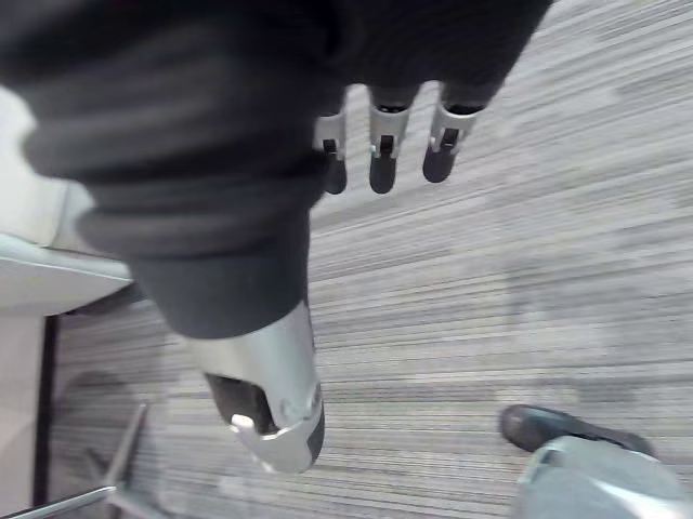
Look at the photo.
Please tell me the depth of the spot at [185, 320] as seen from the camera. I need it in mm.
That's 73 millimeters.
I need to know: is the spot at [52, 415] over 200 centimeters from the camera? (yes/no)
No.
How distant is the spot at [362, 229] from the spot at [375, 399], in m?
Around 0.334 meters.
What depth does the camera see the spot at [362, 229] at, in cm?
68.4 centimeters or so.
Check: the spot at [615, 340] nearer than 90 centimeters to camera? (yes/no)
Yes.
